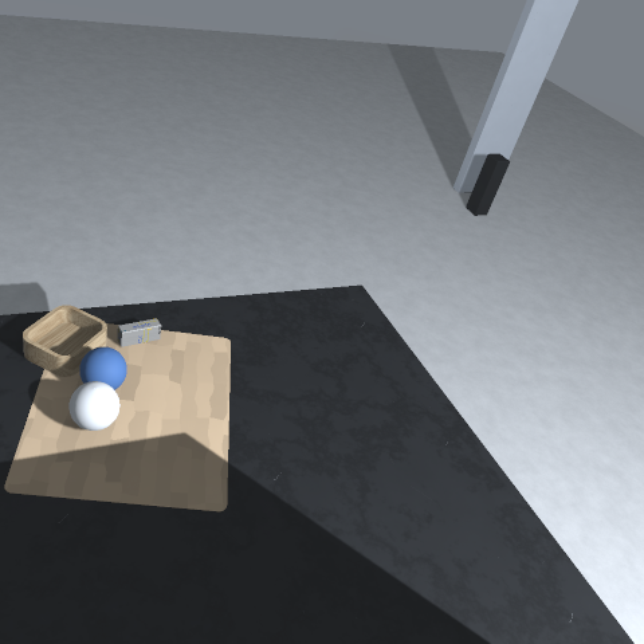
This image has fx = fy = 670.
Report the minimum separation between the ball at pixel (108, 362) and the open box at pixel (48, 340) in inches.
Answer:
0.5
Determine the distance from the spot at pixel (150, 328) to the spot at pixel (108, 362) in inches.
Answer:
4.7
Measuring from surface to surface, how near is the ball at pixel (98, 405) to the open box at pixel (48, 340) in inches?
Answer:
2.2
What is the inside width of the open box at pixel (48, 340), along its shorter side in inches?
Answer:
2.7
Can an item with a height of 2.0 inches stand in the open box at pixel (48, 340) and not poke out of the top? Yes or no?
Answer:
no
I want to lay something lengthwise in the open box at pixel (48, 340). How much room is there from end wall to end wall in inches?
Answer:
3.2
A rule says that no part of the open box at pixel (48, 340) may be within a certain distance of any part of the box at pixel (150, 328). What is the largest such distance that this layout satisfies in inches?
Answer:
0.6
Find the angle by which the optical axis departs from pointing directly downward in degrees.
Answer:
53
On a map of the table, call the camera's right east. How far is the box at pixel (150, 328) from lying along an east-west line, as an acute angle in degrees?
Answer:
33
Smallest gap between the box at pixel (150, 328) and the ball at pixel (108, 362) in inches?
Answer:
1.9
